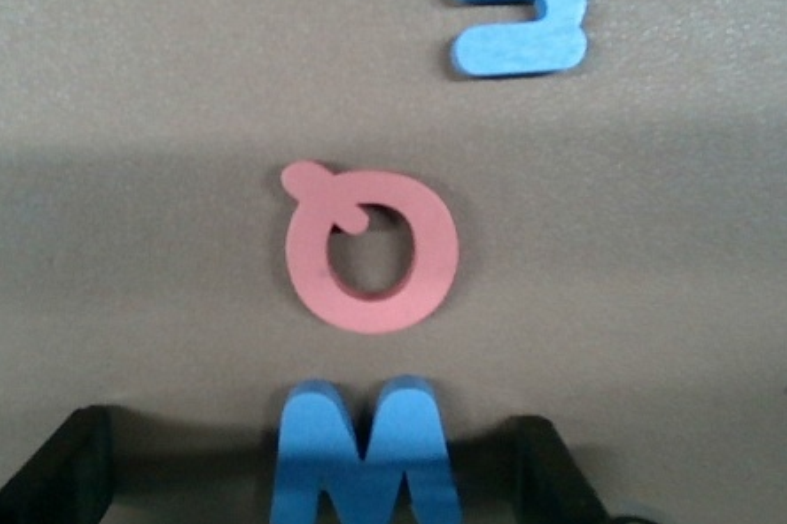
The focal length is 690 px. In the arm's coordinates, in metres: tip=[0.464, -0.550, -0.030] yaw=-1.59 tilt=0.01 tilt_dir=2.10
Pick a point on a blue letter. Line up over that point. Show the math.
Blue letter: at (316, 461)
Spot straight below the gripper: (316, 449)
Offset right in the image ≈ 0.003 m
Offset up in the image ≈ 0.011 m
Image right, in the arm's axes = (cos(yaw), sin(yaw)) = (cos(-1.59), sin(-1.59)) = (-0.019, -1.000)
Image up, in the arm's axes = (-sin(yaw), cos(yaw)) = (1.000, -0.019)
Move = offset right * image right + offset up * image up = 0.003 * (-0.019, -1.000) + 0.011 * (1.000, -0.019) = (0.011, -0.003) m
Goal = tip + move = (0.464, -0.550) + (0.011, -0.003) = (0.475, -0.553) m
Distance to move = sqrt(0.011^2 + (-0.003)^2) = 0.011 m
Lined up already (within 0.02 m)? 0.011 < 0.02, so yes
